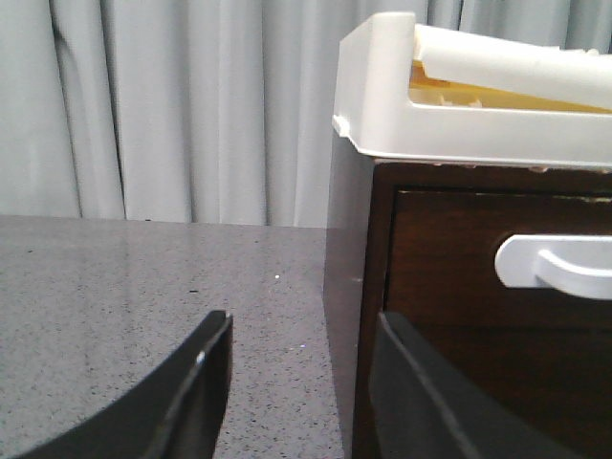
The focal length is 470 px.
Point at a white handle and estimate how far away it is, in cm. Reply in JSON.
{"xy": [555, 263], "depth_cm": 24.3}
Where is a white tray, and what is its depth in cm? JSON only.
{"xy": [478, 95], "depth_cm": 24.9}
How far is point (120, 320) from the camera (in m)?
0.507
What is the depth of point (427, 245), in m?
0.255
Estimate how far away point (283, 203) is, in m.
0.847
